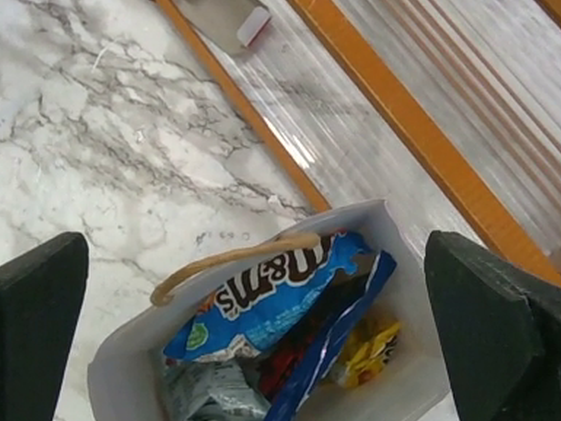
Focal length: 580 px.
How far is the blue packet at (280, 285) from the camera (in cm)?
31.9
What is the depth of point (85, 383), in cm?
42.5
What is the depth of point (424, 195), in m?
0.47
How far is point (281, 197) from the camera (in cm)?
46.5
